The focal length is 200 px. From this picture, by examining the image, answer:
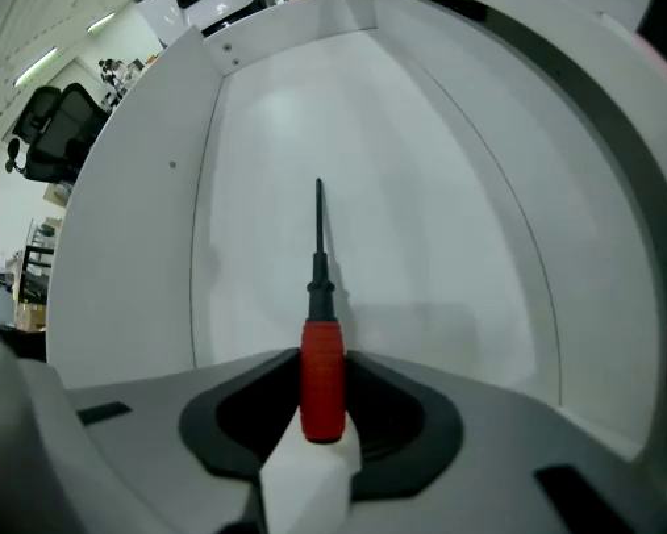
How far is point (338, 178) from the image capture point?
0.155 meters

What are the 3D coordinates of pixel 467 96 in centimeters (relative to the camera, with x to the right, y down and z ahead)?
(12.7, -15.7, 12.9)

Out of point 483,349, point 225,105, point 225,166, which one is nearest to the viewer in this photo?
point 483,349

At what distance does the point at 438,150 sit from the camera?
143mm

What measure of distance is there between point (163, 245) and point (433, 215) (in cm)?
22.4

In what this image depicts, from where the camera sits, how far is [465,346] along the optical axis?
114 mm

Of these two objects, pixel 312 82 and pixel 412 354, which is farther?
pixel 312 82

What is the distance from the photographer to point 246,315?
150 mm

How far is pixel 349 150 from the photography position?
159mm

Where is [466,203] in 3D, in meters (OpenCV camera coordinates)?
(0.101, -0.047, 0.130)

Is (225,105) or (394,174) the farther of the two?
(225,105)

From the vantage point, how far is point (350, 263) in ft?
0.460

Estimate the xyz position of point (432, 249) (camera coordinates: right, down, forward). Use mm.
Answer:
(69, -12, 130)

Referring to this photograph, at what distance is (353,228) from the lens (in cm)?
14.5

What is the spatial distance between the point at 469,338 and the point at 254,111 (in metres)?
0.319

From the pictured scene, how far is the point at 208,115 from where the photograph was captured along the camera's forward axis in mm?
208

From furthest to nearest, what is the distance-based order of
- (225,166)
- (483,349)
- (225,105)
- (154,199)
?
(225,105)
(225,166)
(154,199)
(483,349)

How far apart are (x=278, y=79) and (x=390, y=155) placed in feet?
0.709

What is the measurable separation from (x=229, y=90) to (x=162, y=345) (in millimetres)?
363

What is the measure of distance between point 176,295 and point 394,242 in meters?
0.189

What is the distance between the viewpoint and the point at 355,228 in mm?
144

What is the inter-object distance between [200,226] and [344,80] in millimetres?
234

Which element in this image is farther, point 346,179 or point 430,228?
point 346,179
